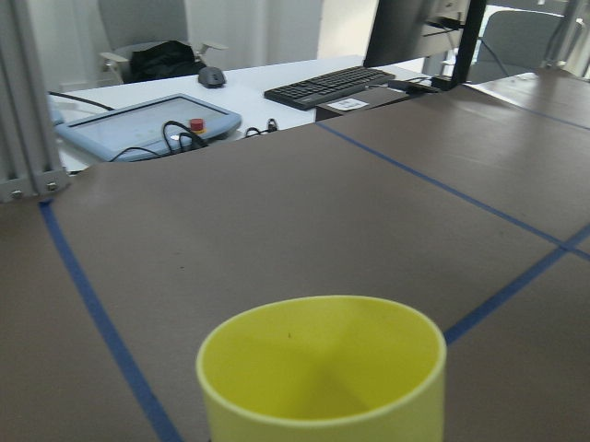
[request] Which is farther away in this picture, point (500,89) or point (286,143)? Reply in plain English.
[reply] Of the pair point (500,89) and point (286,143), the one farther out is point (500,89).
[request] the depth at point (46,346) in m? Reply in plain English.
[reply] From where the picture was taken, point (46,346) is about 0.294 m away.
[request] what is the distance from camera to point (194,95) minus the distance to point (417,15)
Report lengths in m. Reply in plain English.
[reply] How much farther point (194,95) is than point (417,15) from the camera: 0.182 m.
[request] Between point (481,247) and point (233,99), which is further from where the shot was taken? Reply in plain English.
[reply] Of the two, point (233,99) and point (481,247), the farther is point (233,99).
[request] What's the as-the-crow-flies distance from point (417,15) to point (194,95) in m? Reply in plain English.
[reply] As the crow flies, point (417,15) to point (194,95) is 0.535 m.
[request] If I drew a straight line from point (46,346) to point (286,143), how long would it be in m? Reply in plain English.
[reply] As the crow flies, point (46,346) to point (286,143) is 0.404 m.
